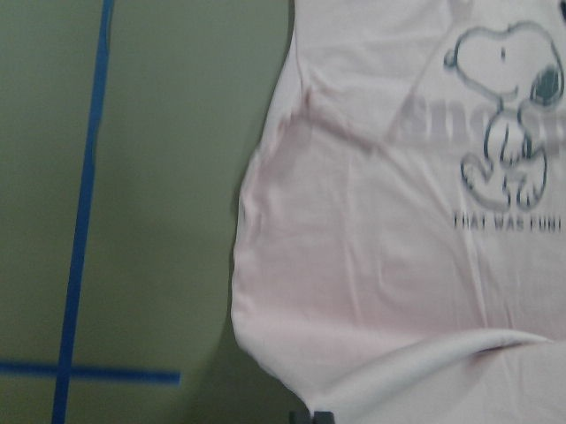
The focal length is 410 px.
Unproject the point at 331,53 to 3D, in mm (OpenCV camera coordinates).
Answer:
(42, -141, 360)

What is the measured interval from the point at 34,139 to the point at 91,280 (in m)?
0.123

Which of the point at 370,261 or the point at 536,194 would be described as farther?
the point at 536,194

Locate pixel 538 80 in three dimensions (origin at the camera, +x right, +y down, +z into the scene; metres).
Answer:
(0.239, -0.125, 0.384)

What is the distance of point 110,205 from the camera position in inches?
13.22

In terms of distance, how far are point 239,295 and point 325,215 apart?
0.328ft

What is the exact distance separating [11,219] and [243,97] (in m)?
0.211

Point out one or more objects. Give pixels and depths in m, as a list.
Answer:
- shirt [371, 264]: 0.358 m

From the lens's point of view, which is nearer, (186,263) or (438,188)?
(186,263)

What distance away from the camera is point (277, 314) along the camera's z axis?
0.342 m

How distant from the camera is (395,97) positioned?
1.203ft

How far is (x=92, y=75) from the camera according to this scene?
1.100ft

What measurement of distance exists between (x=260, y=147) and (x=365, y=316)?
17.1 cm

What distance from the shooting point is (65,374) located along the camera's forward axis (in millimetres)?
330

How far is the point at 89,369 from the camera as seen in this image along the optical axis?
13.10 inches

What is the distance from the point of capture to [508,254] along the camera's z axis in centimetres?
37.6

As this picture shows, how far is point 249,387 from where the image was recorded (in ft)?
1.143
